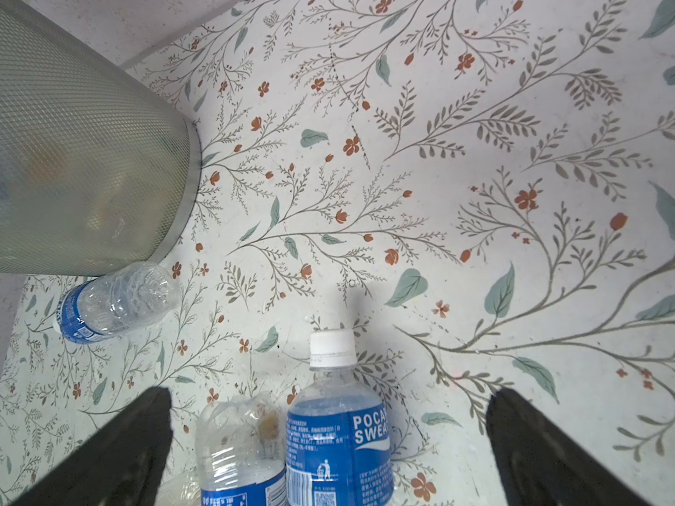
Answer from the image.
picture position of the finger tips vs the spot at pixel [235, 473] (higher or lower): higher
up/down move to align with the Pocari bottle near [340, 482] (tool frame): down by 11 centimeters
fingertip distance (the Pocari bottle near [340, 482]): 12 centimeters
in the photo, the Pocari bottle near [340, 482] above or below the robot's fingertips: below
